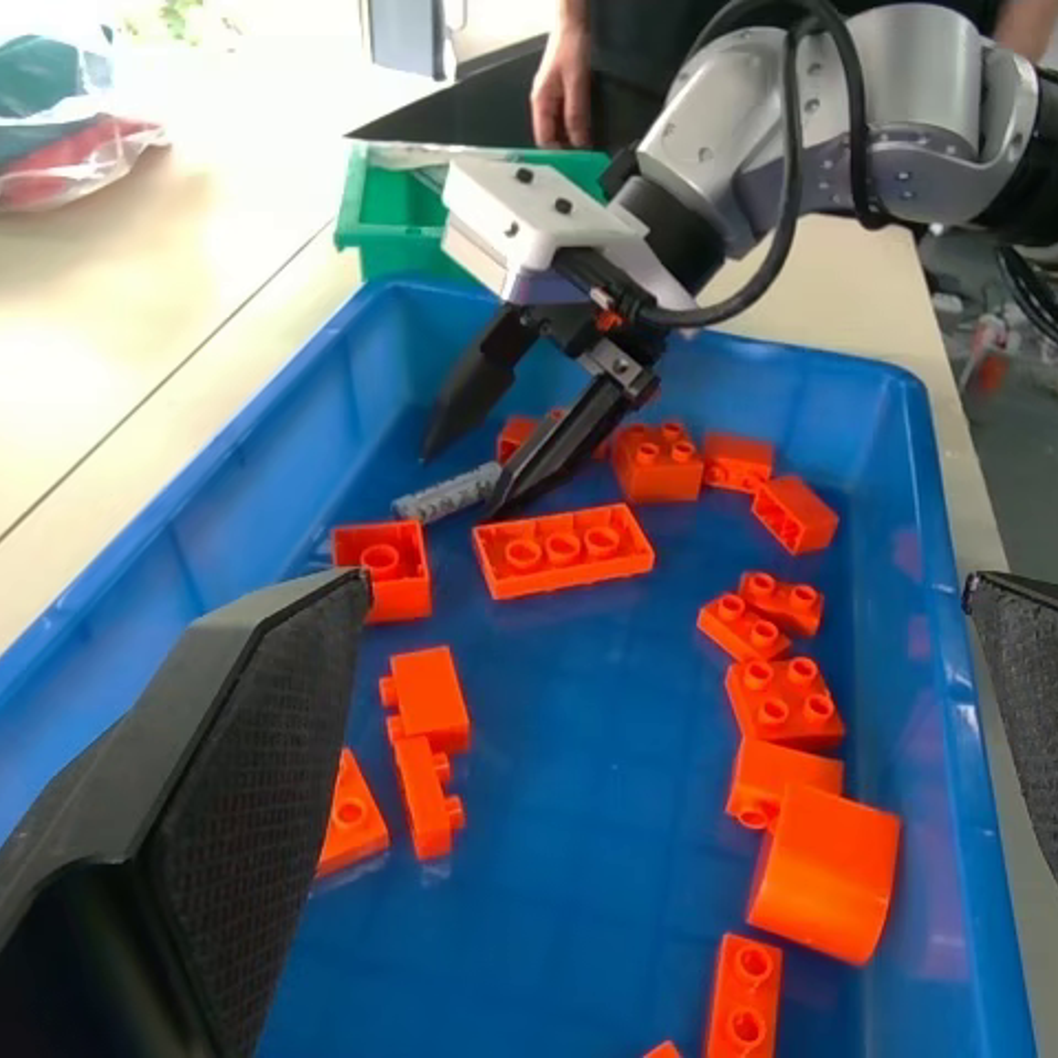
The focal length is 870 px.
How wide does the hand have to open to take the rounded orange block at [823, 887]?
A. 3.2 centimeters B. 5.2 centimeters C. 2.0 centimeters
A.
